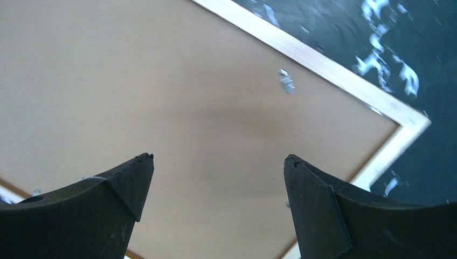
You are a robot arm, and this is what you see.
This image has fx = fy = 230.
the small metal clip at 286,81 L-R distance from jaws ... Right: 6 centimetres
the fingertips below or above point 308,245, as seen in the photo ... Above
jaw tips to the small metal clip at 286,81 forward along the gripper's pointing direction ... 9 centimetres
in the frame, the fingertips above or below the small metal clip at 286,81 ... Below
